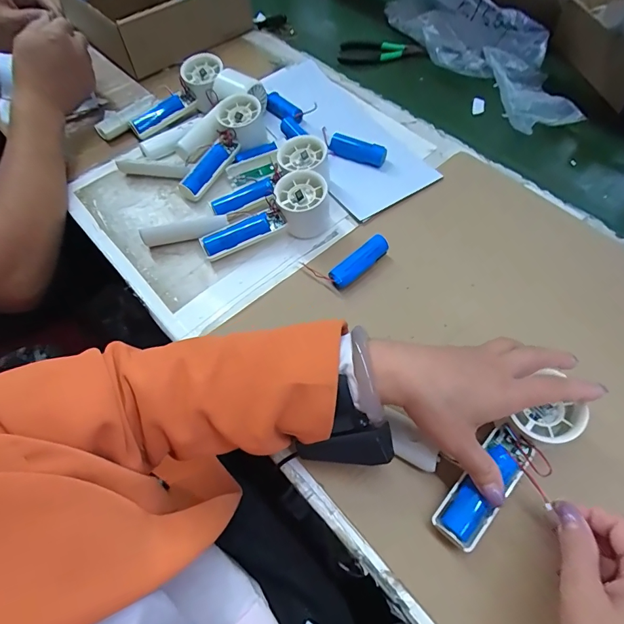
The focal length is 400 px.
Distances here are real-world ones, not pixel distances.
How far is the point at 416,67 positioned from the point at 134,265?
53.4cm

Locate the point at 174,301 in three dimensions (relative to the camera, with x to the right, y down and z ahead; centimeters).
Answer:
(-14.8, -1.1, 43.3)

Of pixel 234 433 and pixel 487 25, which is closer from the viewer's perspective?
pixel 234 433

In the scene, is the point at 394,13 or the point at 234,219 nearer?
the point at 234,219

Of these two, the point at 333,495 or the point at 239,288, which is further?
the point at 239,288

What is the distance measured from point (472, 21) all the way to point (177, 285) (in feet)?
1.898

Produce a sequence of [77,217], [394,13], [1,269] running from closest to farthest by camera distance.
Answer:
[1,269], [77,217], [394,13]

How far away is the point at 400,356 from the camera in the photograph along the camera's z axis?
0.281m

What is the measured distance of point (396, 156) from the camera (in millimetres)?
531

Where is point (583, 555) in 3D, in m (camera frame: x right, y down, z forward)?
(0.169, 0.152, 0.252)

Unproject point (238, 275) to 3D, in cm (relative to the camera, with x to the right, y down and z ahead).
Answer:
(-8.2, -4.0, 44.9)

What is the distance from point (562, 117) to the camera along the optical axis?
54.1 cm

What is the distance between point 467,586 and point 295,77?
0.671 meters

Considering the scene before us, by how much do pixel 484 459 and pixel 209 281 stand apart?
316 millimetres

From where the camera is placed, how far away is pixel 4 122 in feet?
1.819

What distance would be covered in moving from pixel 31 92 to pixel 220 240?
0.324 metres

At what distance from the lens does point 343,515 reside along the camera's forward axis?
0.328 metres

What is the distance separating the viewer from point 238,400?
0.916 ft

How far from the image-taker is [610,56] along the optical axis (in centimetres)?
57.4

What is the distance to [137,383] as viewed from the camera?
0.931 feet

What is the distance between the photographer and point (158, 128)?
55.8 cm

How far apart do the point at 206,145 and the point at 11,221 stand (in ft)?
0.784

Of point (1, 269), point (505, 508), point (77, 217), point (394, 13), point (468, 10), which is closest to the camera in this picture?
point (505, 508)
